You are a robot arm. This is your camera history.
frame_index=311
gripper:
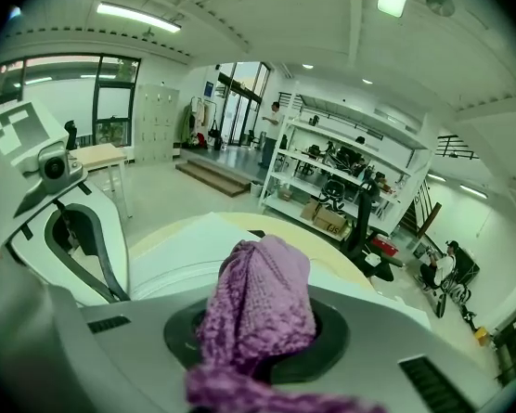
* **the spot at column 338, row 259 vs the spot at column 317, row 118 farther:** spot at column 317, row 118
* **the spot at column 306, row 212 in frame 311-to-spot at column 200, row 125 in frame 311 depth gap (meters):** 1.63
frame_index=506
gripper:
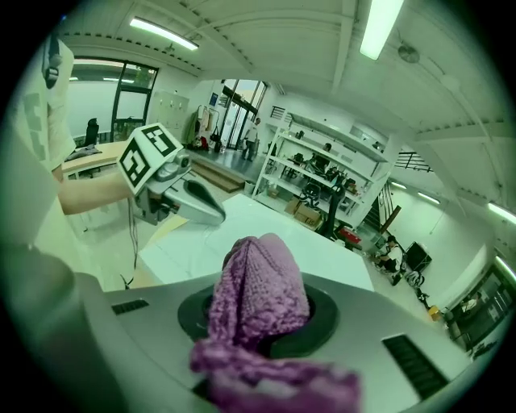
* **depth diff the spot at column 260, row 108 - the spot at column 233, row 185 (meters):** 3.74
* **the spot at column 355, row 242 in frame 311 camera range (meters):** 1.12
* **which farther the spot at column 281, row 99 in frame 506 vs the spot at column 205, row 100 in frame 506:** spot at column 281, row 99 in frame 506
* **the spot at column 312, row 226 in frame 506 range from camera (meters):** 2.19
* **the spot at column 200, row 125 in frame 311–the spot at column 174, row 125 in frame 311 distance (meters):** 0.94
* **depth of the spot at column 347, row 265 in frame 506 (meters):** 0.27
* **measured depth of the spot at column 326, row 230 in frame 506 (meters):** 1.39
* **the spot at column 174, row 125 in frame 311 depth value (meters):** 2.97
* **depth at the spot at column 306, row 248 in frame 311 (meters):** 0.65
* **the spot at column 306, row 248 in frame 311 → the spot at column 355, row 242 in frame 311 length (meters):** 0.82
